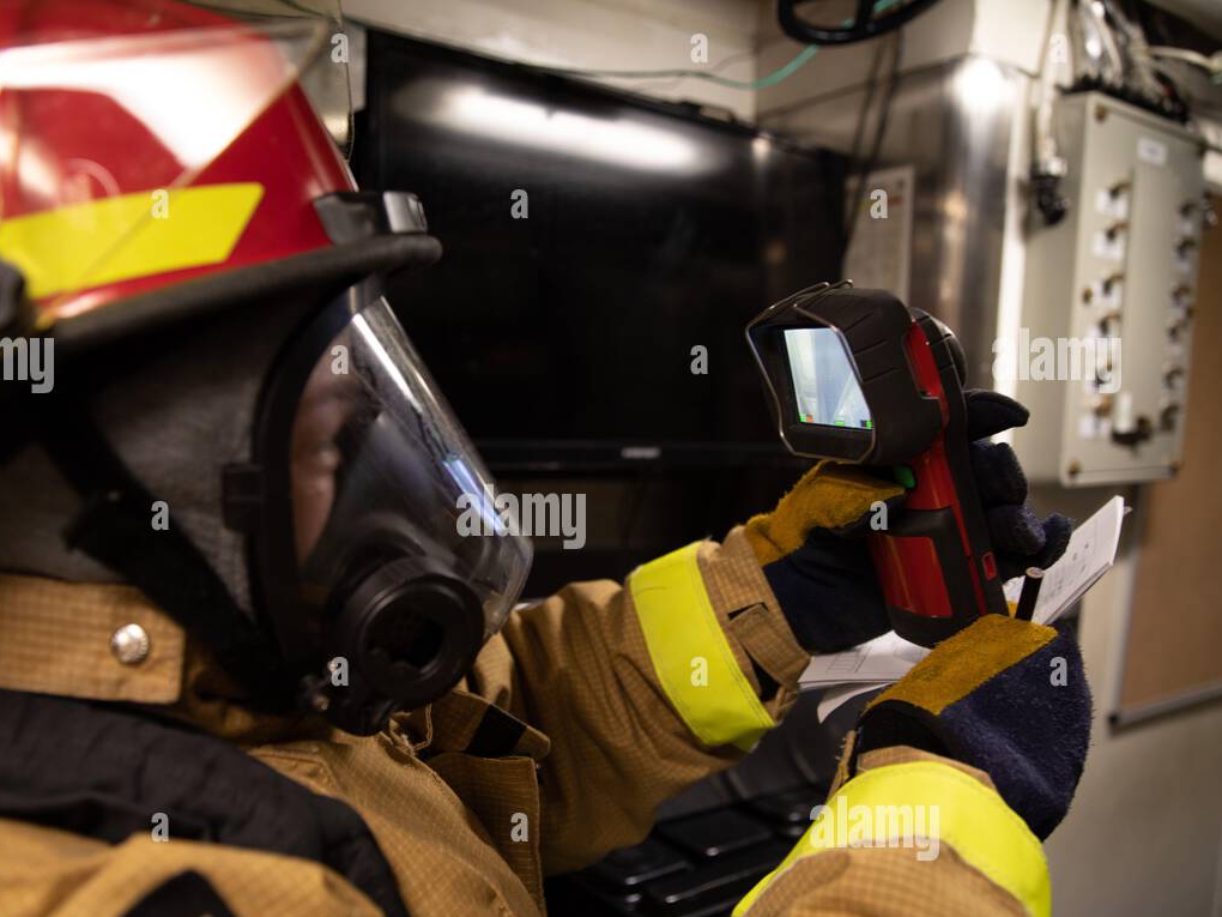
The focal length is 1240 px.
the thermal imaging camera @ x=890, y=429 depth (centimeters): 78.2
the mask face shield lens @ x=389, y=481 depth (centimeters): 73.4
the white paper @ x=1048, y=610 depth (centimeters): 82.8
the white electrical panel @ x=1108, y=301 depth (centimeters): 152.4
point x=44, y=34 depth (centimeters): 66.6
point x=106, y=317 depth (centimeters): 62.6
